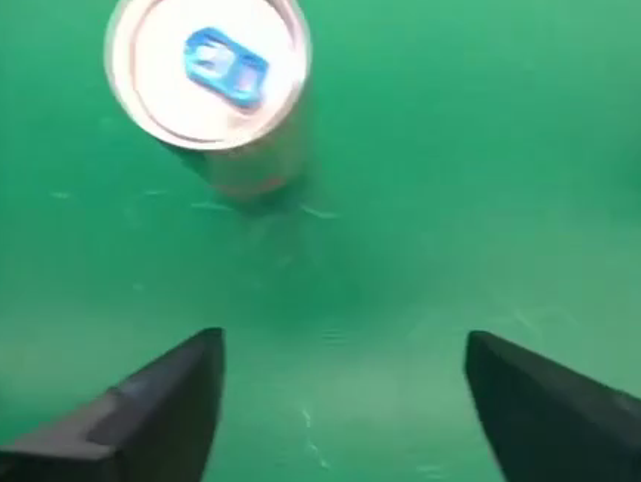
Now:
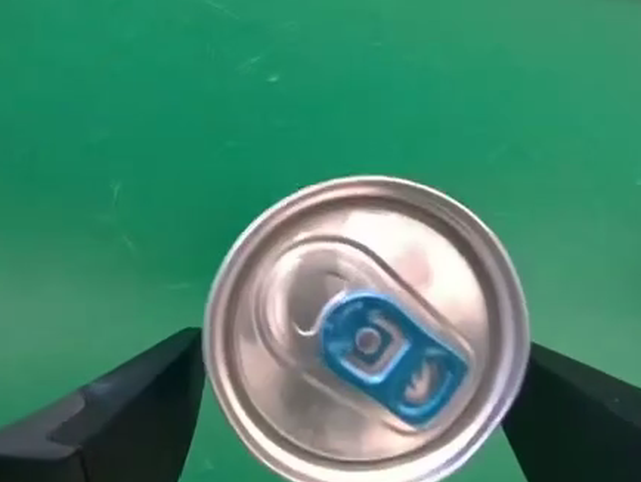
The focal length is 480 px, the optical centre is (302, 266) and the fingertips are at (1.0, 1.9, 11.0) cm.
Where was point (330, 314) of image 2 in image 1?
[187, 42]
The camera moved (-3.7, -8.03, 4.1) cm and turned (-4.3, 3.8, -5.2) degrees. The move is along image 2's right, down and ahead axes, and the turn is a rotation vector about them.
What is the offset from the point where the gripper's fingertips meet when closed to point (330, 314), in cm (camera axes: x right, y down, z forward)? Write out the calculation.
Match in image 1: (187, 42)
Lens distortion: small
Without the rotation = (187, 42) rotated by (4.3, -3.8, 5.2) degrees = (171, -20)
Parallax in y = -20 − 314 = -334 px
Pixels from centre = -20 − 266 = -286 px
Depth = (focal length × move down − pixels from centre × move ahead) / parallax = (480 × (-8.03) − (-286) × 4.1) / (-334) = (-3854.4 − (-1172.6)) / (-334) = -2681.8 / (-334) = 8.0 cm
Right of the camera = (x − centre x) × depth / focal length = (330 − 302) × 8.0 / 480 = 0.5 cm
Down from the camera = (y − centre y) × depth / focal length = (314 − 266) × 8.0 / 480 = 0.8 cm
Offset = (right, down, depth) − fingertips = (0.5, 0.8, 8.0) − (1.0, 1.9, 11.0) = (-0.5, -1.1, -3.0) cm
Between the fingers? no
